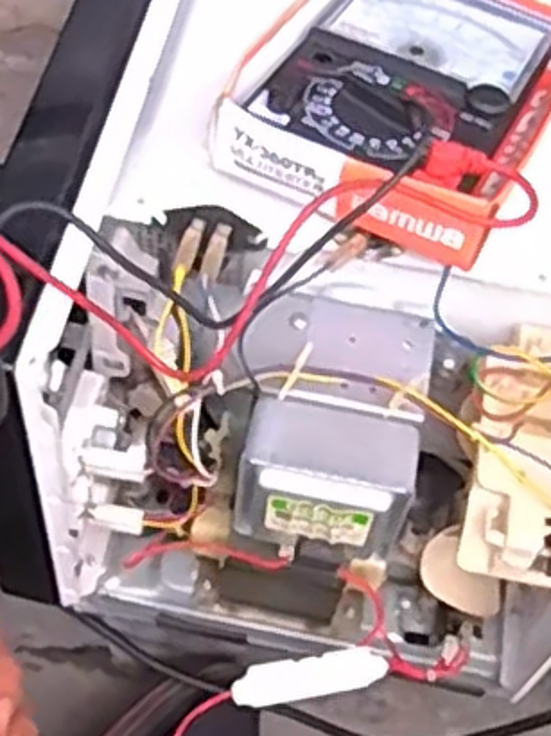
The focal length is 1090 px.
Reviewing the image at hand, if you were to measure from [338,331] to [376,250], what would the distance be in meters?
0.039

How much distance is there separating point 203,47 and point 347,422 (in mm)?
211

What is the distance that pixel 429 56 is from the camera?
1.613ft

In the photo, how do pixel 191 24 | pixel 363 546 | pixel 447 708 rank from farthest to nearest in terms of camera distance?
pixel 447 708 > pixel 191 24 > pixel 363 546

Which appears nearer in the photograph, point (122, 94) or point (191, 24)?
point (122, 94)

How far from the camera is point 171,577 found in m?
0.622

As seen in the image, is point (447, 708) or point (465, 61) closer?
point (465, 61)

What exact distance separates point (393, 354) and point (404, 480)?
0.059 metres

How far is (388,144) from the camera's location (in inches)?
17.61

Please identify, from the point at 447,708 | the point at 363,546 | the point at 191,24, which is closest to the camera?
the point at 363,546

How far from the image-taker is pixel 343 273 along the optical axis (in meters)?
0.510

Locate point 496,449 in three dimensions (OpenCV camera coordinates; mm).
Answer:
(92, 34, 455)

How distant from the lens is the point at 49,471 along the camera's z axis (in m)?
0.462

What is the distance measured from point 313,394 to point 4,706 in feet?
0.614

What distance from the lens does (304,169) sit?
450 millimetres

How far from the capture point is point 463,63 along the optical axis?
0.492 metres

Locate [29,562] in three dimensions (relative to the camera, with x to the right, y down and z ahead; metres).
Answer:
(-0.134, 0.106, 0.597)

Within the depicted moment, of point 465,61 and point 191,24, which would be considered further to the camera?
point 191,24

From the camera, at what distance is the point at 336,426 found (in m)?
0.452

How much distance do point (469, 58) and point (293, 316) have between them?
0.146 meters

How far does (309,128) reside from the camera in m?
0.451

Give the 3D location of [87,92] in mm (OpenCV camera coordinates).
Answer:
(-83, -122, 482)

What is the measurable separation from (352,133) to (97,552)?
29.2 cm
